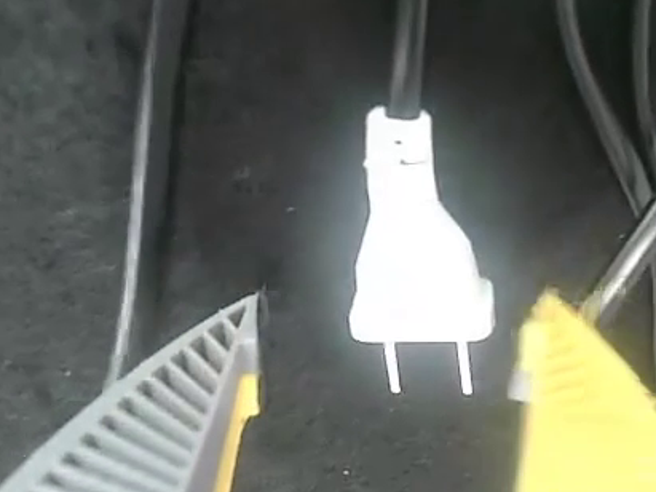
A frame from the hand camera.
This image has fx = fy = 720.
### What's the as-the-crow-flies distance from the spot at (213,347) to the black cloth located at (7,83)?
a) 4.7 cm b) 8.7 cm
a

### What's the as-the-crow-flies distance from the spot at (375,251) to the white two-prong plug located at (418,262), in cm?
0.7 cm

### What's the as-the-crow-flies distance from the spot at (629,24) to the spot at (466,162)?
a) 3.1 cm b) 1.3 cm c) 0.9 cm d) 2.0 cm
a

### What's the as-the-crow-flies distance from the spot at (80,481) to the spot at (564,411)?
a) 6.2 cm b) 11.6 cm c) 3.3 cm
a

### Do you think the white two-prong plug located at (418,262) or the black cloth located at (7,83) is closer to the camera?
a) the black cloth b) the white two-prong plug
a

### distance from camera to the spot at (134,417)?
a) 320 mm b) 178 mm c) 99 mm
c

